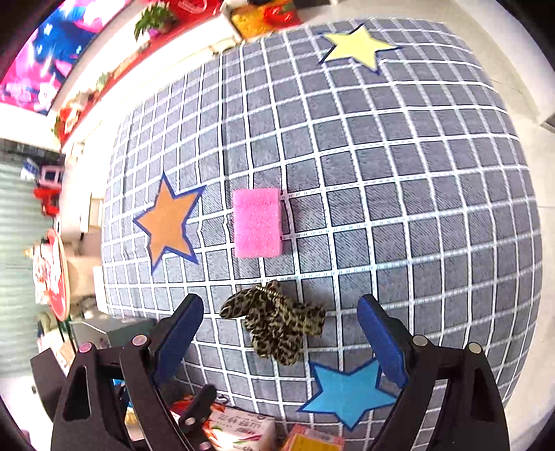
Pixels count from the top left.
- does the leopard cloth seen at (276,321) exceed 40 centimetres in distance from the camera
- no
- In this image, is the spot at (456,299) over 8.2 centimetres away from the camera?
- yes
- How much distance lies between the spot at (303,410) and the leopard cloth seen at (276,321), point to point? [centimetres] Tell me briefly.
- It comes to 14.5 centimetres.
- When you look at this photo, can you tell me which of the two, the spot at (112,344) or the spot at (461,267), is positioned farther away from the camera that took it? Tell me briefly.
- the spot at (112,344)
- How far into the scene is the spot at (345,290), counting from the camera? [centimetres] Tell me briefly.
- The depth is 20.3 centimetres.
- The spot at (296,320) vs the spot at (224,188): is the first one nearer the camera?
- yes
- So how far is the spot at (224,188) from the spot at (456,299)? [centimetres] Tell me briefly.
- Roughly 29.5 centimetres in a straight line.
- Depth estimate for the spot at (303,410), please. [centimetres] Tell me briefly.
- About 20.9 centimetres.
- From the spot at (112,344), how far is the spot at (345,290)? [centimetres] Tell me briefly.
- It comes to 30.7 centimetres.
